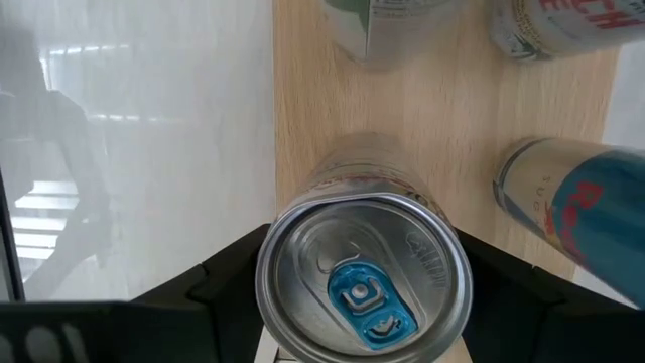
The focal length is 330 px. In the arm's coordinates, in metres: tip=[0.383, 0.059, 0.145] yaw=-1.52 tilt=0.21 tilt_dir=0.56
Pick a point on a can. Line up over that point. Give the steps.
Can: pixel (364, 278)
Going straight down, the gripper lands at: (358, 239)
Offset right in the picture ≈ 0.002 m
Offset up in the picture ≈ 0.001 m
Picture right, in the arm's axes = (cos(yaw), sin(yaw)) = (cos(-1.52), sin(-1.52)) = (0.051, -0.999)
Picture up, in the arm's axes = (-sin(yaw), cos(yaw)) = (0.999, 0.051)
Move = offset right * picture right + offset up * picture up = 0.002 * (0.051, -0.999) + 0.001 * (0.999, 0.051) = (0.001, -0.002) m
Goal = tip + move = (0.383, 0.059) + (0.001, -0.002) = (0.384, 0.057) m
Length of the move = sqrt(0.001^2 + (-0.002)^2) = 0.002 m
Lined up before the move (within 0.02 m)? 0.002 < 0.02, so yes
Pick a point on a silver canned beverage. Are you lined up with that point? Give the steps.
Silver canned beverage: pixel (542, 29)
Going straight down, the gripper lands at: (358, 239)
Offset right in the picture ≈ 0.077 m
Offset up in the picture ≈ 0.079 m
Picture right, in the arm's axes = (cos(yaw), sin(yaw)) = (cos(-1.52), sin(-1.52)) = (0.051, -0.999)
Picture up, in the arm's axes = (-sin(yaw), cos(yaw)) = (0.999, 0.051)
Move = offset right * picture right + offset up * picture up = 0.077 * (0.051, -0.999) + 0.079 * (0.999, 0.051) = (0.083, -0.073) m
Goal = tip + move = (0.383, 0.059) + (0.083, -0.073) = (0.466, -0.014) m
Length of the move = sqrt(0.083^2 + (-0.073)^2) = 0.111 m
Lined up (within 0.02 m)? 0.111 >= 0.02, so no
